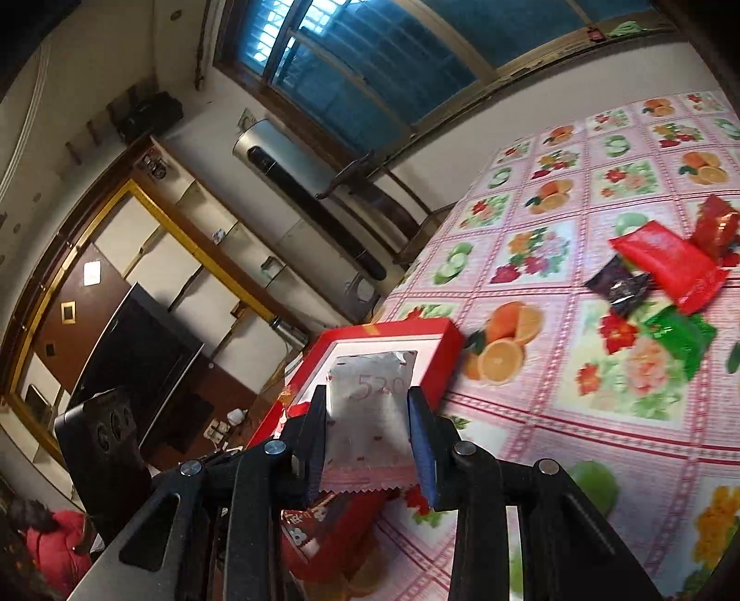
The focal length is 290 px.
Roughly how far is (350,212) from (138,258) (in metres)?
1.632

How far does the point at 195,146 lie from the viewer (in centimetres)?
166.9

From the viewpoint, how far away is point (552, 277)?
0.757 feet

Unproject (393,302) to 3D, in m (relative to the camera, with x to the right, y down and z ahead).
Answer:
(0.042, -0.025, 0.424)

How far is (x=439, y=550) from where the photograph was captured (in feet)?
0.448

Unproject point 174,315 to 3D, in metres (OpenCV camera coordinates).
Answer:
(-1.404, -0.026, 1.743)

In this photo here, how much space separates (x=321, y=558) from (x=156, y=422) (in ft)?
7.144

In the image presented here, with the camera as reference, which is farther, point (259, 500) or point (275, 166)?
point (275, 166)

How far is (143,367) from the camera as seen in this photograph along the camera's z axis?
5.043 feet

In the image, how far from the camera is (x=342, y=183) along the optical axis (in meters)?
1.355

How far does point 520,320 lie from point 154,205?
7.524ft

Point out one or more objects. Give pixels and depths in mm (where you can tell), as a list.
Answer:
- red packet (666, 263)
- green packet (680, 331)
- dark packet (618, 285)
- TV (134, 342): 1497 mm

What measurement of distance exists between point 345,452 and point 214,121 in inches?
102.96

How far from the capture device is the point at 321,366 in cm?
45.0

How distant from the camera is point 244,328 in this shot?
2.014 m

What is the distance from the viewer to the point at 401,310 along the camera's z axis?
39.5 centimetres

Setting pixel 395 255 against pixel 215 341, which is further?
pixel 215 341

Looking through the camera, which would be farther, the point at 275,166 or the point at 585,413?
the point at 275,166
